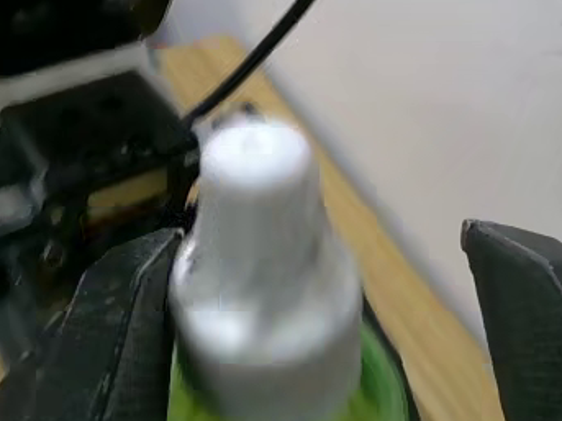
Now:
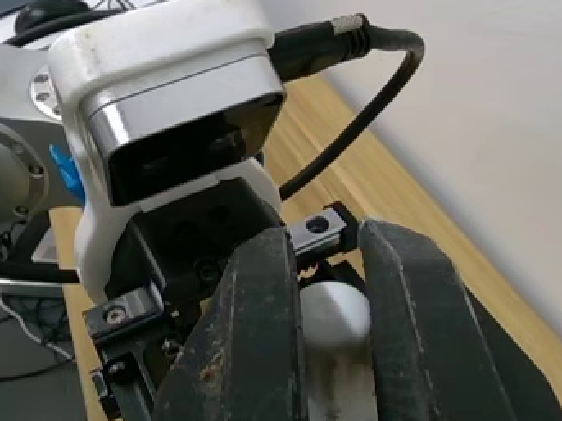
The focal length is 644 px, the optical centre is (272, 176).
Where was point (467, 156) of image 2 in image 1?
[389, 145]
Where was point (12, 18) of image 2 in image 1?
out of view
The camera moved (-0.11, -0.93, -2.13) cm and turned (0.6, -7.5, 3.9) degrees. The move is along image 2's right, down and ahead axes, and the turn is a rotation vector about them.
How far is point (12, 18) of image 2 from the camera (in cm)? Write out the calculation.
Match in image 1: out of view, so can't triangulate
Depth ~ 82.4 cm
